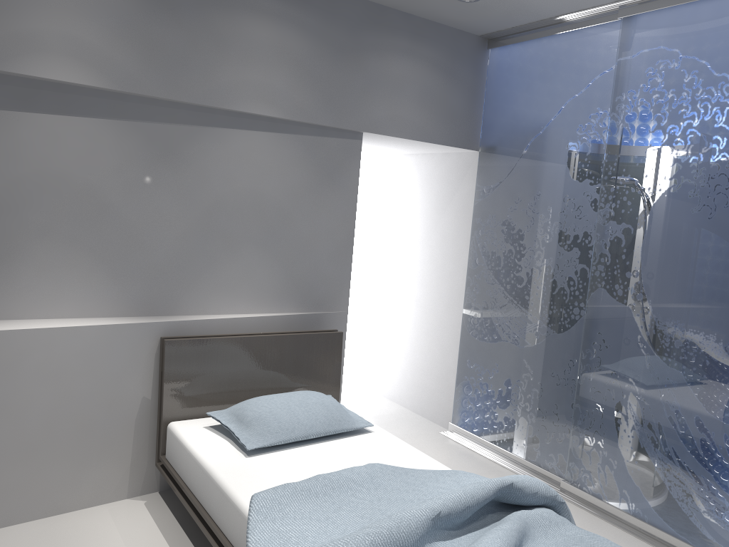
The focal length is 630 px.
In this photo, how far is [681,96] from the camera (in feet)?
10.2

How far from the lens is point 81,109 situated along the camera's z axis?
117 inches

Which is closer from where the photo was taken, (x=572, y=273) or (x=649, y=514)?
(x=649, y=514)

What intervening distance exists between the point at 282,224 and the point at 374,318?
1976 millimetres

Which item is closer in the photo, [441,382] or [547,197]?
[547,197]

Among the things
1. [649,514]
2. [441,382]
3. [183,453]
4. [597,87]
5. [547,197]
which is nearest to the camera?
[183,453]

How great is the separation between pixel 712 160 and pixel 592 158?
0.69 metres

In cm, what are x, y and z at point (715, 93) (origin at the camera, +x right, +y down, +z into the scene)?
(165, -85, 297)

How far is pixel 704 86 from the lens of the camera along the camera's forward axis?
119 inches

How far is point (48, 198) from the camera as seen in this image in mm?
2934

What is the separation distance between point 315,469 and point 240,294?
1.19 m

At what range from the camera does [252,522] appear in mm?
2131

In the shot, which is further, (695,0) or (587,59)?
(587,59)

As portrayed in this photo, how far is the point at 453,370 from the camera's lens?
4.55 meters

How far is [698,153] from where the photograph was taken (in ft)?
9.96

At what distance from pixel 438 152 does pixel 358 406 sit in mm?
2045

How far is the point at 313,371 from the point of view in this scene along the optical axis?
3585 mm

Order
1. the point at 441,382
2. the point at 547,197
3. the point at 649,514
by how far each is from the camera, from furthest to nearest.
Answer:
the point at 441,382
the point at 547,197
the point at 649,514

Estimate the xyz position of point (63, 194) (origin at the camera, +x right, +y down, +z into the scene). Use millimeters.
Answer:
(-1417, -373, 2967)

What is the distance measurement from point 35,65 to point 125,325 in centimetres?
123

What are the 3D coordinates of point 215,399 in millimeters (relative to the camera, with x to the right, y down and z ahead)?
(-773, 651, 3273)

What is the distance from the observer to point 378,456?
9.50 ft

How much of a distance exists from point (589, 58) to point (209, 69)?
2.11 metres
